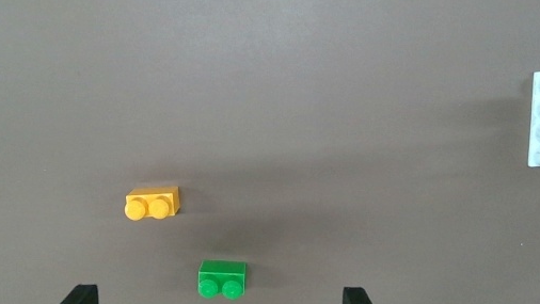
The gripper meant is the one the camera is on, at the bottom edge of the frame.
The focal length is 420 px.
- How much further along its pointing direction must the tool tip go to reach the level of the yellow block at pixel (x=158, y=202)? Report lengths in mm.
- 361 millimetres
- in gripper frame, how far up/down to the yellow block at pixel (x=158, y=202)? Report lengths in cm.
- Down 5 centimetres
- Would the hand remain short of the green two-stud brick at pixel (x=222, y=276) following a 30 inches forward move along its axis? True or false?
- False
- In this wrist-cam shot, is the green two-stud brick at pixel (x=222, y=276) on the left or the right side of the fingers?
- Left
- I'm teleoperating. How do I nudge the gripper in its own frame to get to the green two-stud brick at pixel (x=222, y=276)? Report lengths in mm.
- Left 26 millimetres / down 154 millimetres / forward 376 millimetres
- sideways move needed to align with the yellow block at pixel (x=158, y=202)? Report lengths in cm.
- Left 11 centimetres
